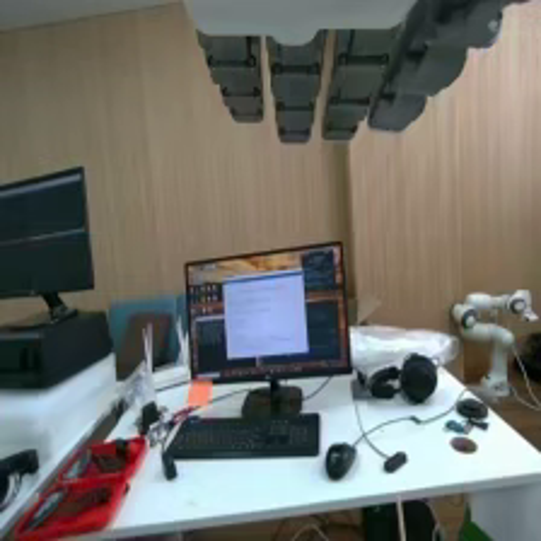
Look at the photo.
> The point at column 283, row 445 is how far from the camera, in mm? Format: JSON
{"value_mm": 901}
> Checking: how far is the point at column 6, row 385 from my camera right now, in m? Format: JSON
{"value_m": 1.06}
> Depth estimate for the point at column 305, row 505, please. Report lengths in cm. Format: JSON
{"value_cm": 73}
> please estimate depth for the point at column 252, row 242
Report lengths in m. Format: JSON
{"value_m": 2.79}
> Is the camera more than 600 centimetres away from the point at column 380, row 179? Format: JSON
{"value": false}
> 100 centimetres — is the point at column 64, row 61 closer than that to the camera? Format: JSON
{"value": false}
